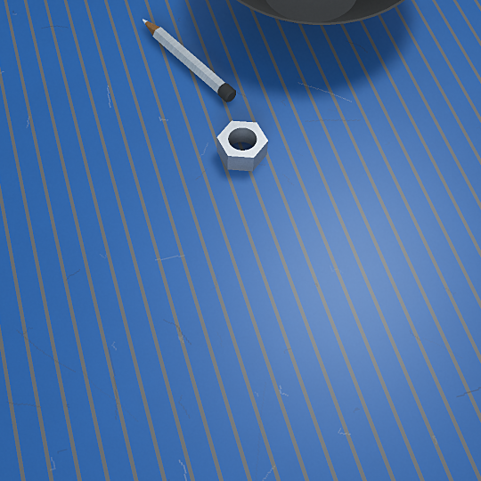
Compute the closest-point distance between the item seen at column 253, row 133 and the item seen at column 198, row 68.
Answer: 24 millimetres.
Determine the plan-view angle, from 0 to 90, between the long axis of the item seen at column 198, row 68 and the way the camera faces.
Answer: 45 degrees.
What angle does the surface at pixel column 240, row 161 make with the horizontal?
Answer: 89 degrees.
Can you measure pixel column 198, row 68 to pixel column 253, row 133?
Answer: 63 millimetres.
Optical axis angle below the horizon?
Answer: 59 degrees.
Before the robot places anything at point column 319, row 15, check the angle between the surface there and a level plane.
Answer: 0 degrees.
